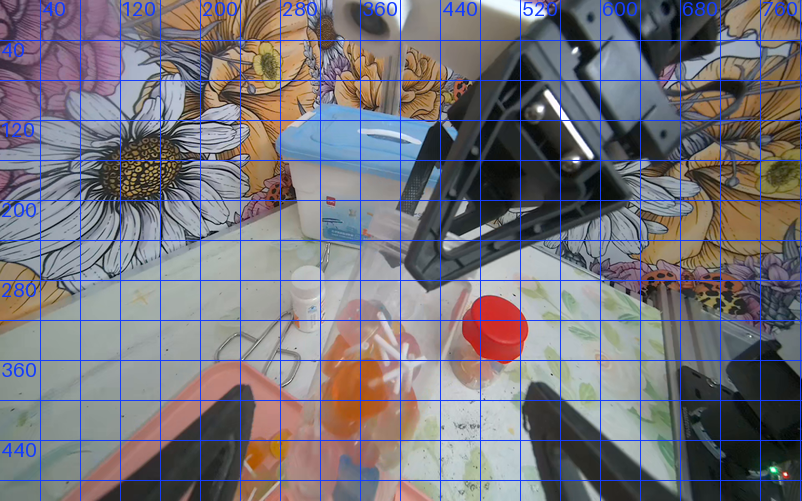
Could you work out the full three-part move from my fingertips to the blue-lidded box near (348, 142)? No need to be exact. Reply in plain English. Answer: You'd move 7 centimeters left, 2 centimeters up and 42 centimeters forward.
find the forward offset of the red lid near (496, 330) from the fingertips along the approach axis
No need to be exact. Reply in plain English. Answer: That'd be 18 centimeters.
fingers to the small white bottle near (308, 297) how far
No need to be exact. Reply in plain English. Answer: 29 centimeters, roughly.
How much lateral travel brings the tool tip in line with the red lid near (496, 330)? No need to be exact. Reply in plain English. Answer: I'd say 12 centimeters right.
